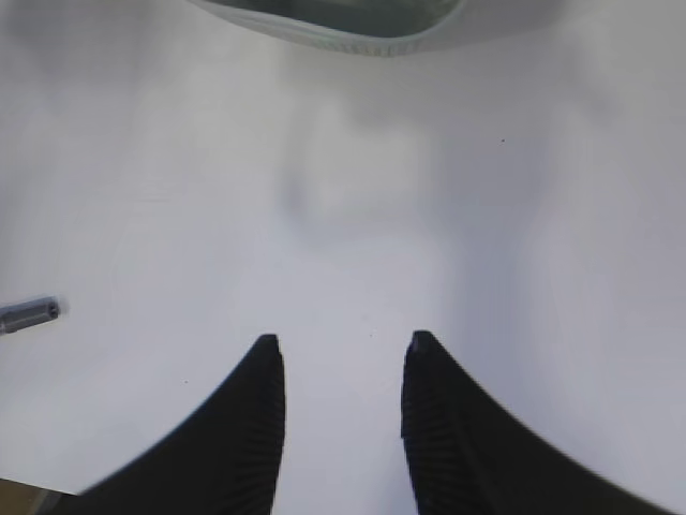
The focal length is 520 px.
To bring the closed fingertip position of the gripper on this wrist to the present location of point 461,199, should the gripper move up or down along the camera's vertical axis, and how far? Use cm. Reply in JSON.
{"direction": "up", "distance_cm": 4.9}

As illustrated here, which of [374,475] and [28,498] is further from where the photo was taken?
[28,498]

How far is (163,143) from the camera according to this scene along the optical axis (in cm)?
32.8

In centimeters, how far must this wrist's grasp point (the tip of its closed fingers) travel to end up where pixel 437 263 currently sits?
20.6

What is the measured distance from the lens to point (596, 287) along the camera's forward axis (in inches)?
12.27

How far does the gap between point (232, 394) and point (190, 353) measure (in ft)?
0.881

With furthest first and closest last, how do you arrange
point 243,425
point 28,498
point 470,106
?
point 28,498
point 470,106
point 243,425

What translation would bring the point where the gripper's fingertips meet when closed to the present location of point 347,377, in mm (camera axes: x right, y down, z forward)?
(3, 62, 211)

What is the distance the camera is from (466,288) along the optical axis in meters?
0.319

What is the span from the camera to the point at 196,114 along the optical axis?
0.324 metres

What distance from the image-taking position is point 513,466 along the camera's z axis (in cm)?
6.9

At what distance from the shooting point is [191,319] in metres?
0.339

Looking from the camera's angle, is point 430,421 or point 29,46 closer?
point 430,421

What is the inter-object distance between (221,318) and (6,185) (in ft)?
0.534

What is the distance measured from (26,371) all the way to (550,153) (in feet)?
1.190

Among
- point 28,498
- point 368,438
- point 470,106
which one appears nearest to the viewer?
point 470,106

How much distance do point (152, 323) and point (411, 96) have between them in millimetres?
217

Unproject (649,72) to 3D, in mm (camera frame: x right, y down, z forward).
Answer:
(170, -92, 296)

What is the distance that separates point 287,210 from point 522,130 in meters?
0.147

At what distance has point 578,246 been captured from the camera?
12.21 inches

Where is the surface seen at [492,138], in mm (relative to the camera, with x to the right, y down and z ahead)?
(86, -58, 308)

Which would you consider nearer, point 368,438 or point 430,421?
point 430,421

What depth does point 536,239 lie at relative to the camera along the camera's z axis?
31.2 cm

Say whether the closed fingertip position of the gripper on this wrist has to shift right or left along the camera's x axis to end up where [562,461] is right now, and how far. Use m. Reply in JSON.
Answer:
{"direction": "right", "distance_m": 0.030}

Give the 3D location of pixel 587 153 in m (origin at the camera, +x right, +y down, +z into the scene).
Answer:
(0.139, -0.048, 0.304)

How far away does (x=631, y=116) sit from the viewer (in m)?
0.299

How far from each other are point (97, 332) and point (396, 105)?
9.46 inches
